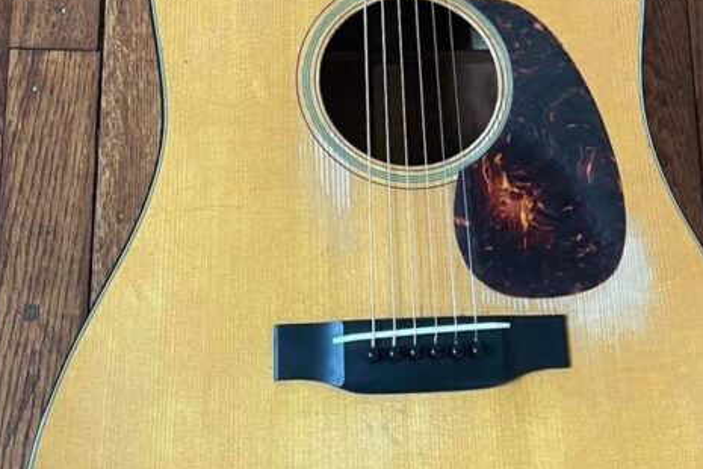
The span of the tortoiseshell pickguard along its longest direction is 16.6 cm.
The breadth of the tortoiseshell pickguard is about 9.1 cm.
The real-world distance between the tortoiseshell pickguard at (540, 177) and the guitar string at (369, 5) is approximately 14.6 cm.
